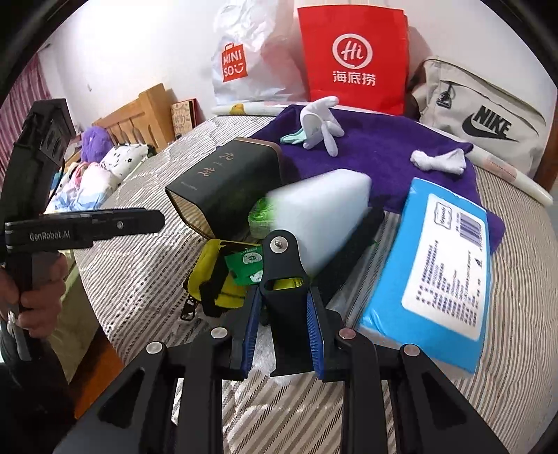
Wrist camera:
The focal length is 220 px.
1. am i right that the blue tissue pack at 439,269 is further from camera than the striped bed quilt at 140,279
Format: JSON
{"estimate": false}
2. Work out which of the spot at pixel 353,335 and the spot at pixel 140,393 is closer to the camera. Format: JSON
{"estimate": "spot at pixel 140,393"}
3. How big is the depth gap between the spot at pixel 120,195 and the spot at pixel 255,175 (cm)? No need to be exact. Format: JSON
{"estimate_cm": 13}
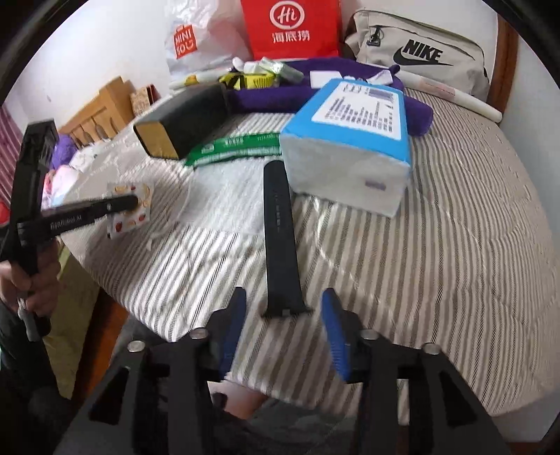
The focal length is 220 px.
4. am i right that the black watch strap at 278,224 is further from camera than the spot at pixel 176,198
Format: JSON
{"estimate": false}
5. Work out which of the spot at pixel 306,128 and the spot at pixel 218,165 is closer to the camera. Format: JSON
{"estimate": "spot at pixel 306,128"}
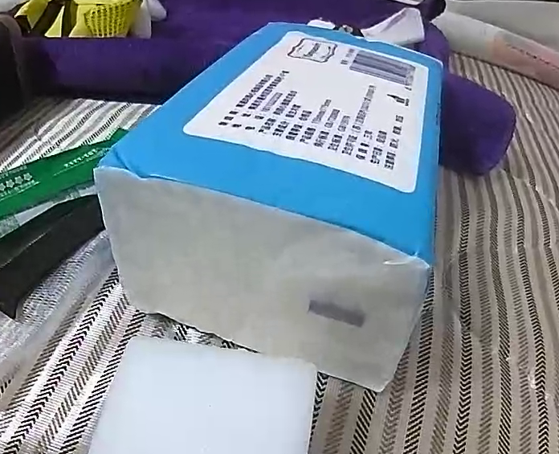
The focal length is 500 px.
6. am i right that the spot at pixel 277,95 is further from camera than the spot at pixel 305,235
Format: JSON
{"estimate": true}
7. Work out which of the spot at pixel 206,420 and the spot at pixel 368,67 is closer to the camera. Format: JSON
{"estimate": "spot at pixel 206,420"}
